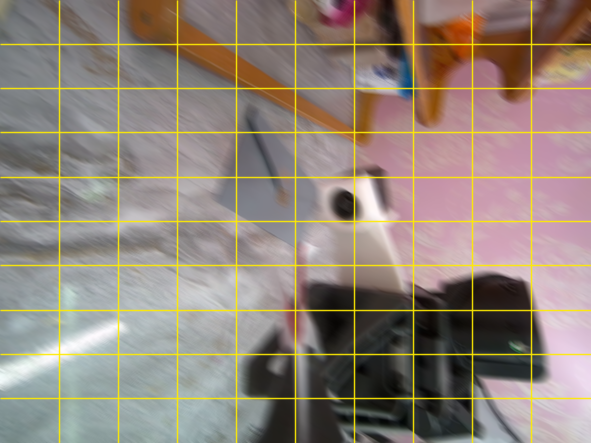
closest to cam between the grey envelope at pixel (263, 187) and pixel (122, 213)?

Pixel (122, 213)

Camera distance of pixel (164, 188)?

8.2 inches

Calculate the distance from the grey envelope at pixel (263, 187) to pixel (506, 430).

13.6 inches

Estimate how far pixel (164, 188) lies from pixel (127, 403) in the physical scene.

6.8 inches

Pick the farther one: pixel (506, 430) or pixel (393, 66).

Pixel (393, 66)

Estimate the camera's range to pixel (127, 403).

8.4 inches

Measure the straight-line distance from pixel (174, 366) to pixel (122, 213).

6.1 inches

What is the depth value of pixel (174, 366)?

9.8 inches

